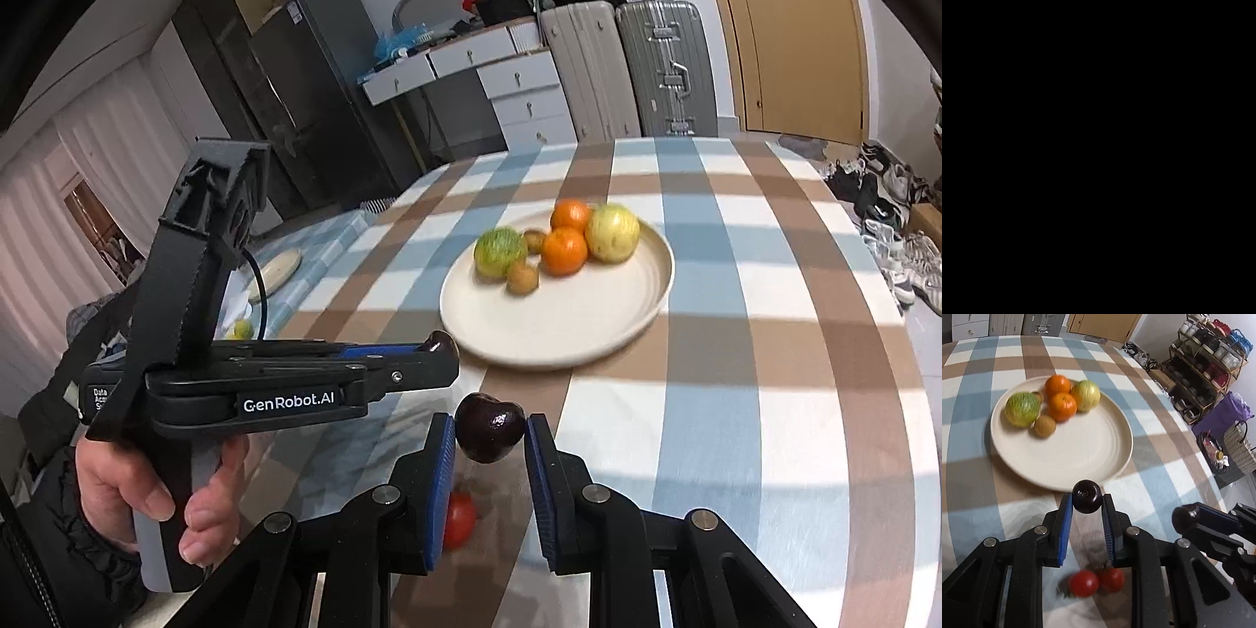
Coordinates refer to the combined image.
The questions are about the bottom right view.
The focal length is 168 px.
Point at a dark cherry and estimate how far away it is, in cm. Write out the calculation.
Pixel: (1087, 500)
Edges: (1086, 479), (1088, 513)
Span in the image = sqrt((1088 - 1086)**2 + (513 - 479)**2) = 34 px
True span ~ 2.6 cm
Distance = focal length * true span / span in the image = 168 * 2.6 / 34 = 12.8 cm
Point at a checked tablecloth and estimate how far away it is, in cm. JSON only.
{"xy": [955, 461], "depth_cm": 18.4}
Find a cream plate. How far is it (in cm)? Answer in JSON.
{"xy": [1085, 458], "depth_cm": 25.4}
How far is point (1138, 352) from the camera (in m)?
2.031
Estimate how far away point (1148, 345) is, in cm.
205.1
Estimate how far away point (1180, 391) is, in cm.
150.2
